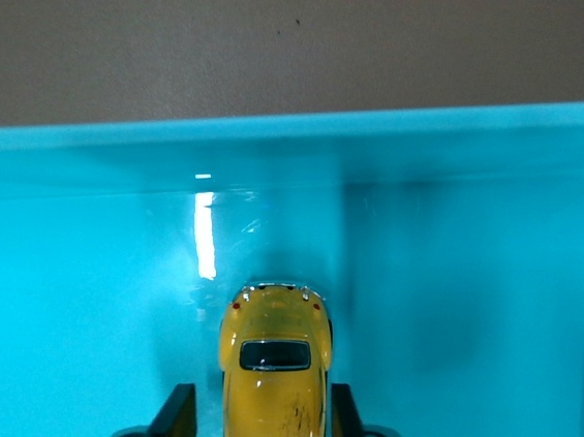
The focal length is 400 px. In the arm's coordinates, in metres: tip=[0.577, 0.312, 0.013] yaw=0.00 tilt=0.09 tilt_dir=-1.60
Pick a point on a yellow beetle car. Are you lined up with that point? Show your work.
Yellow beetle car: at (274, 397)
Going straight down, the gripper lands at: (262, 403)
Error right in the image ≈ 0.007 m
Error up in the image ≈ 0.016 m
Image right, in the arm's axes = (cos(yaw), sin(yaw)) = (cos(0.00), sin(0.00)) = (1.000, 0.000)
Image up, in the arm's axes = (-sin(yaw), cos(yaw)) = (0.000, 1.000)
Move = error right · image right + error up · image up = 0.007 · (1.000, 0.000) + 0.016 · (0.000, 1.000) = (0.007, 0.016) m
Target = tip + move = (0.577, 0.312) + (0.007, 0.016) = (0.584, 0.328) m
Distance to move = √(0.007² + 0.016²) = 0.017 m
Lined up (within 0.02 m)? 0.017 < 0.02, so yes
